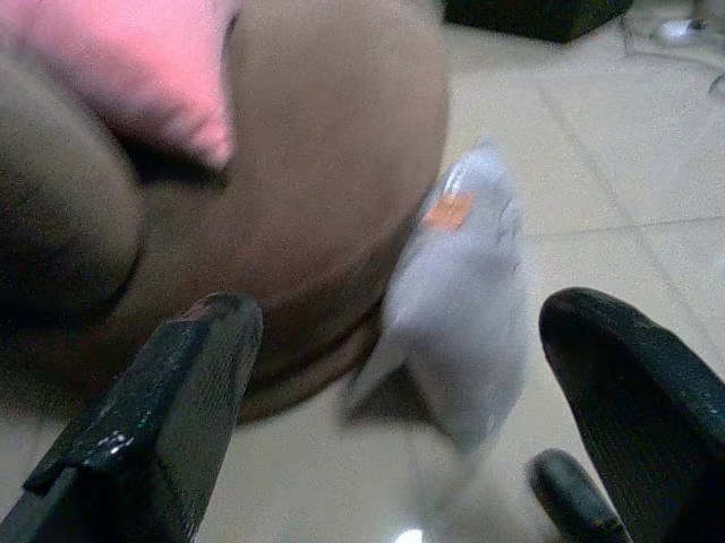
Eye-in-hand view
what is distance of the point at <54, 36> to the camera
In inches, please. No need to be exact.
15
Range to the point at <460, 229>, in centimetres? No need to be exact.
52
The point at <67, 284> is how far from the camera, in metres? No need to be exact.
0.40
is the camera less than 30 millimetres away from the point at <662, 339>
no
